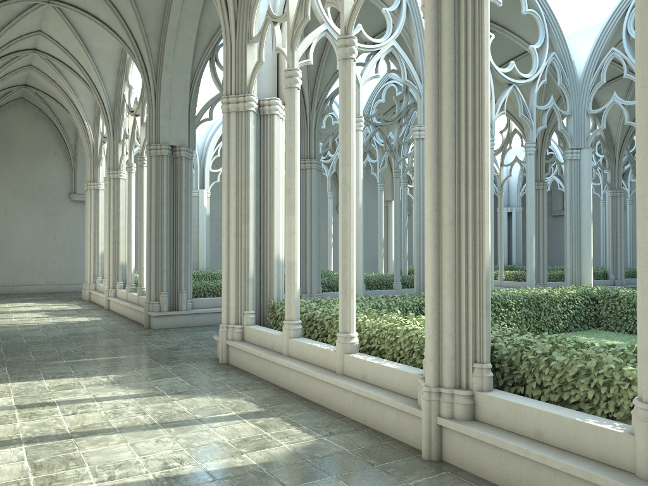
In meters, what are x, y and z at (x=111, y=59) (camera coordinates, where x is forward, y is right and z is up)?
(15.54, -5.90, 5.07)

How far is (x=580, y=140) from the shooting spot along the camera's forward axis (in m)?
12.9

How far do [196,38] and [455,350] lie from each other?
10389mm

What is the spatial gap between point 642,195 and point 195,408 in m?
4.74

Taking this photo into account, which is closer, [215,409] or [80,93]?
[215,409]

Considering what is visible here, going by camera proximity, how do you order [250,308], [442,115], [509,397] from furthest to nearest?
[250,308] → [442,115] → [509,397]

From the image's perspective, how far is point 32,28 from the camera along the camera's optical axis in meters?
15.2

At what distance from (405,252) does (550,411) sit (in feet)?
47.8

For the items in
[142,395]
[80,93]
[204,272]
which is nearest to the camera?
[142,395]

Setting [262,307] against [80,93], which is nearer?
[262,307]

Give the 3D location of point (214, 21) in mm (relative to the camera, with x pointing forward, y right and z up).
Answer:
(12473, -2426, 4916)

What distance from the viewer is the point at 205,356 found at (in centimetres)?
904

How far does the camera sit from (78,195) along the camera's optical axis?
23.2 m

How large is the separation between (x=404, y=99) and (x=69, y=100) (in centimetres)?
1129

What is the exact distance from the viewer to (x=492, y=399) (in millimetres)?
4331

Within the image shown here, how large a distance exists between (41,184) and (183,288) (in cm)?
1354

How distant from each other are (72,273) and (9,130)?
615 centimetres

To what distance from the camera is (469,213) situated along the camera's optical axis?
14.9ft

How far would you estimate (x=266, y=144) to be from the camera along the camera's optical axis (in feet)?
28.6

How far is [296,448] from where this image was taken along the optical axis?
4.84 meters

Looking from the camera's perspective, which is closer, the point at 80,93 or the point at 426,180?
the point at 426,180

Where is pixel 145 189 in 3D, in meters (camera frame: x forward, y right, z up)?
(14.09, -4.49, 1.34)

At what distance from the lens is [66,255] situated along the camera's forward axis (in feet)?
76.1
